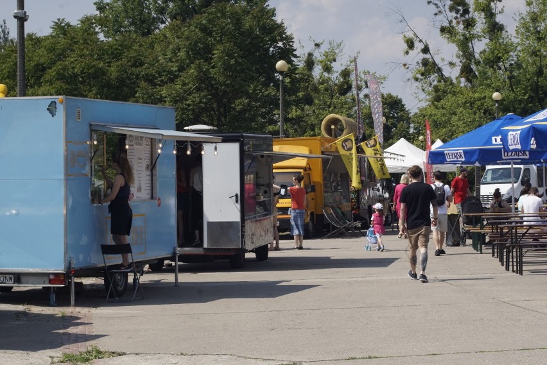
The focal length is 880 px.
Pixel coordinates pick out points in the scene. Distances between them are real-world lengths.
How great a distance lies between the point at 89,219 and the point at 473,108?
1610 inches

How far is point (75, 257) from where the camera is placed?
12211 millimetres

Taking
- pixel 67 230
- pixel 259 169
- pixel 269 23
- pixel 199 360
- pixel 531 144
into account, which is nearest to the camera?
pixel 199 360

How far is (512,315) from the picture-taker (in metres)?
10.5

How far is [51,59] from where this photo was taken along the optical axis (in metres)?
48.4

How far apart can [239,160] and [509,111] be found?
113ft

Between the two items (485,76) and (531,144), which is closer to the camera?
(531,144)

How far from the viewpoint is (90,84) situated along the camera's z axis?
1849 inches

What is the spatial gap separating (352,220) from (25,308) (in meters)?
19.2

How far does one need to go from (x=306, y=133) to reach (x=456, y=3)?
57.5 feet

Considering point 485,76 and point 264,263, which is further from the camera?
point 485,76

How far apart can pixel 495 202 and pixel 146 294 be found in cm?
1198

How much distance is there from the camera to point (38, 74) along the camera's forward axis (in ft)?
160

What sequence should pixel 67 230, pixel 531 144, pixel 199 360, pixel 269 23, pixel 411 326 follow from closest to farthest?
1. pixel 199 360
2. pixel 411 326
3. pixel 67 230
4. pixel 531 144
5. pixel 269 23

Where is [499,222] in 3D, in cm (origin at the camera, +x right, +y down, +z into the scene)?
(416, 73, 1616)

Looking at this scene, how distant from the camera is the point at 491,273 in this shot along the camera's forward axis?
15633 millimetres

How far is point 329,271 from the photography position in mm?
17031

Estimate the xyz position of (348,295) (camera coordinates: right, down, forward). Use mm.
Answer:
(1109, 1675, 13016)

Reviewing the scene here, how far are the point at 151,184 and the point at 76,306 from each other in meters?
2.80

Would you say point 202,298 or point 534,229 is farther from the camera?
point 534,229

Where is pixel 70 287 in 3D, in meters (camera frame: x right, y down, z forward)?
(-3.05, 1.57, 13.16)

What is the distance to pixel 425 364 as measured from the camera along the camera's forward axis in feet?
25.7

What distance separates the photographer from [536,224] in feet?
56.1
